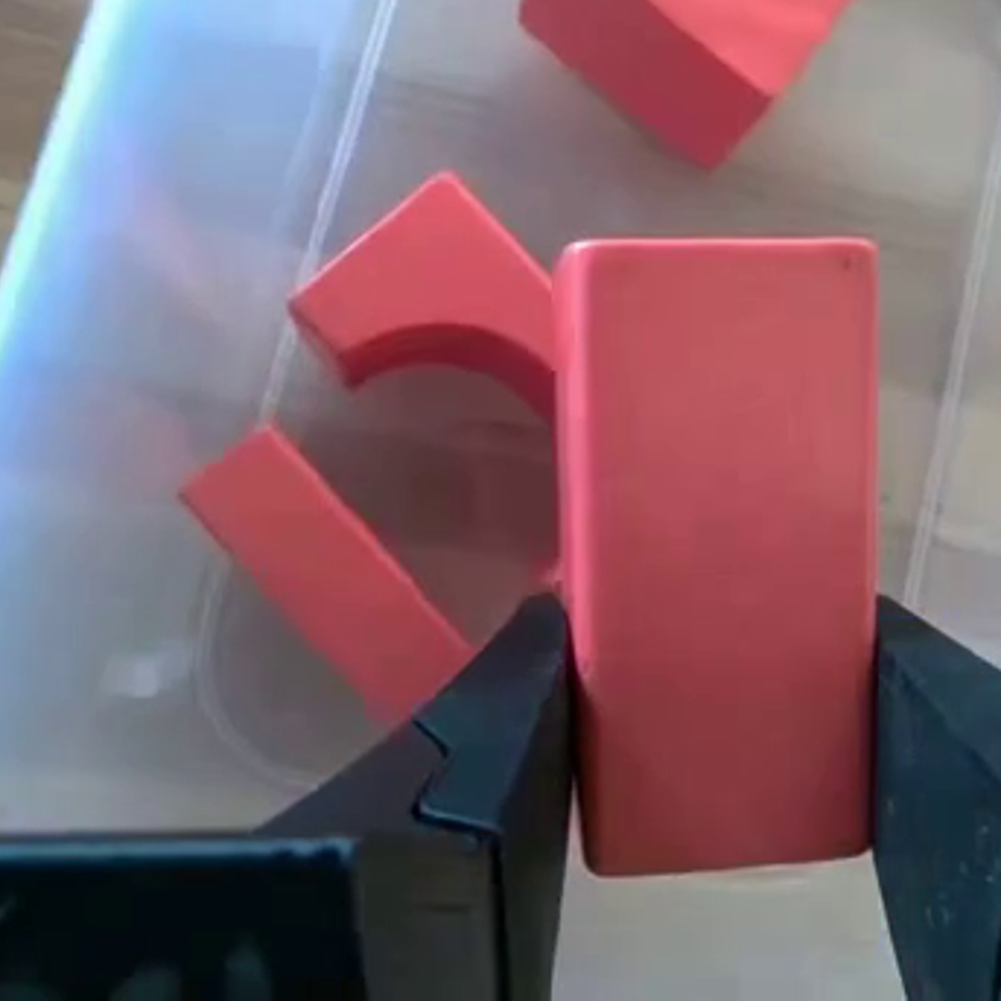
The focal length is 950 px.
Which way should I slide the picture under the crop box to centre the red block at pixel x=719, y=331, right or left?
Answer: left
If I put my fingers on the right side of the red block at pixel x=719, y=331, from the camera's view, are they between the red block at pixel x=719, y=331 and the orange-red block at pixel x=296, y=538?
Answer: no
